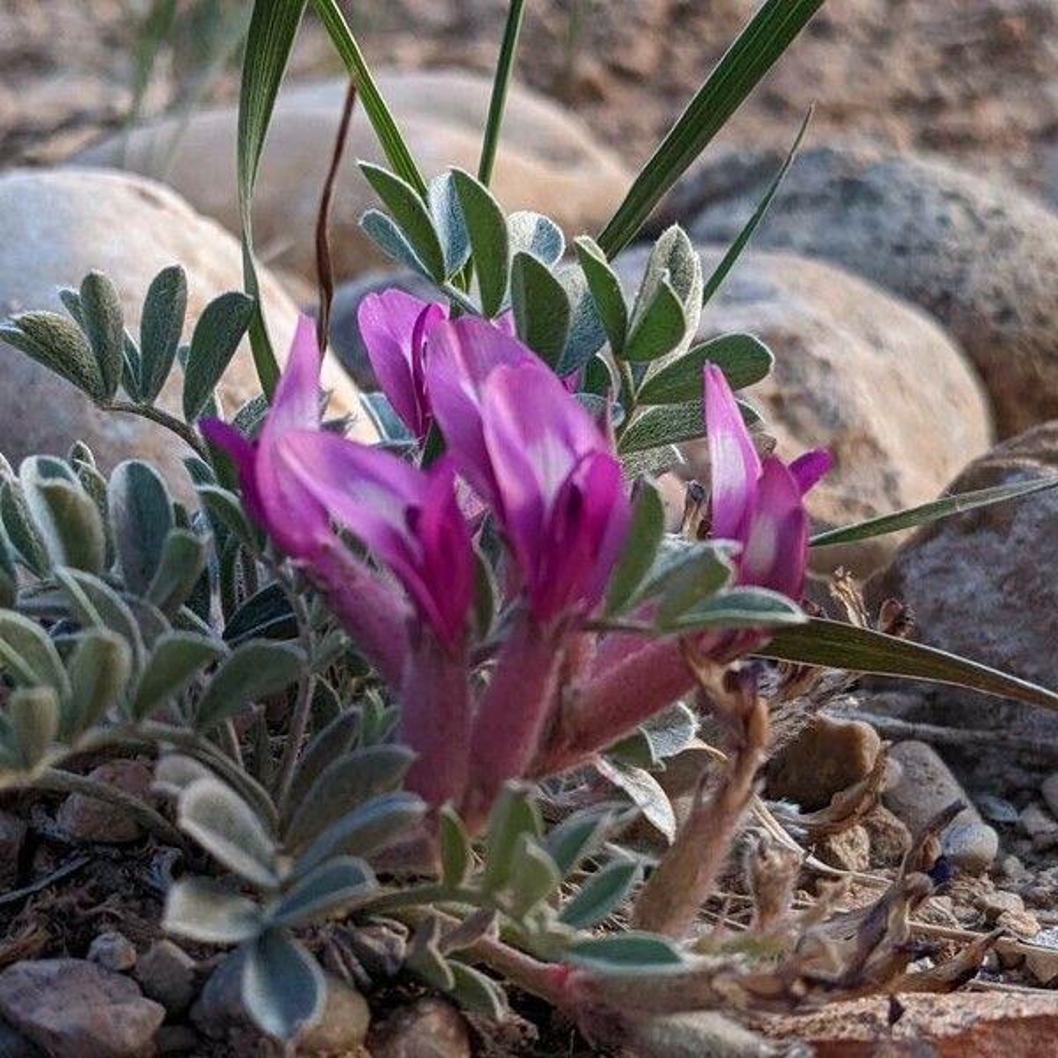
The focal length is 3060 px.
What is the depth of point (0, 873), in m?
0.276
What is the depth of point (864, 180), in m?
0.584
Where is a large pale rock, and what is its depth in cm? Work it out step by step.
Pixel: (429, 129)
Endpoints: (80, 161), (614, 156)
Apparent span = sqrt((614 - 80)**2 + (161 - 156)**2) = 534 px
True span ~ 12.0 cm
Depth = focal length * true span / apparent span = 3060 * 12.0 / 534 = 68.8 cm
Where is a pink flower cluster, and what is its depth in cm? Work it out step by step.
Pixel: (536, 529)
Endpoints: (277, 397), (685, 672)
Apparent span = sqrt((685 - 277)**2 + (672 - 397)**2) = 492 px
True span ~ 3.9 cm
Depth = focal length * true span / apparent span = 3060 * 3.9 / 492 = 24.3 cm
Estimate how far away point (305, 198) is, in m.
0.680
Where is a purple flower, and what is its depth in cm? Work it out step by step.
Pixel: (529, 464)
Endpoints: (459, 320), (600, 598)
Apparent span = sqrt((600 - 459)**2 + (598 - 320)**2) = 312 px
True span ~ 2.4 cm
Depth = focal length * true span / apparent span = 3060 * 2.4 / 312 = 23.5 cm
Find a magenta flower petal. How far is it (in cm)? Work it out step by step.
Pixel: (729, 459)
Endpoints: (718, 367), (737, 538)
Apparent span = sqrt((737 - 718)**2 + (538 - 367)**2) = 172 px
True span ~ 1.4 cm
Depth = focal length * true span / apparent span = 3060 * 1.4 / 172 = 24.9 cm
